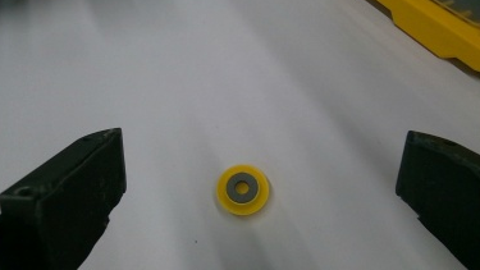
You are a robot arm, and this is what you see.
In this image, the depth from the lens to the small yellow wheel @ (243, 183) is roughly 163 millimeters.
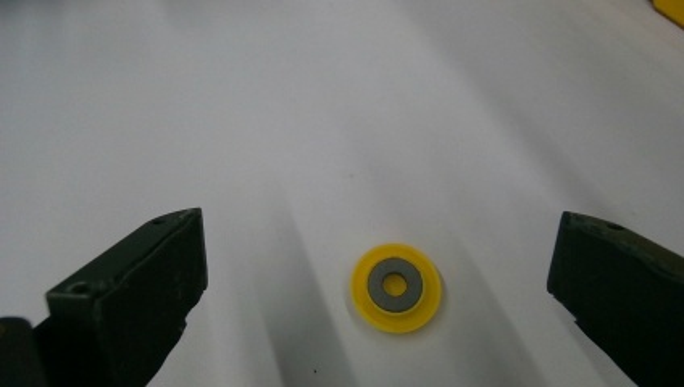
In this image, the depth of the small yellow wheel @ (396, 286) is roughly 120 millimeters.
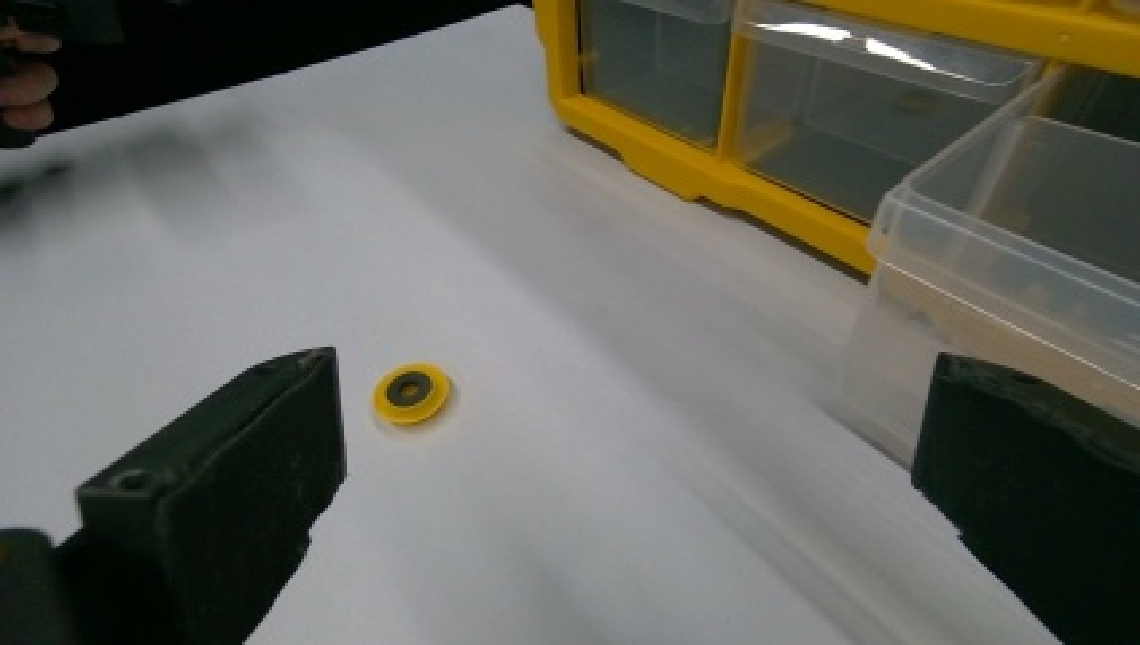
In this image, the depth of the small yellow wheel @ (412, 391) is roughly 236 millimeters.
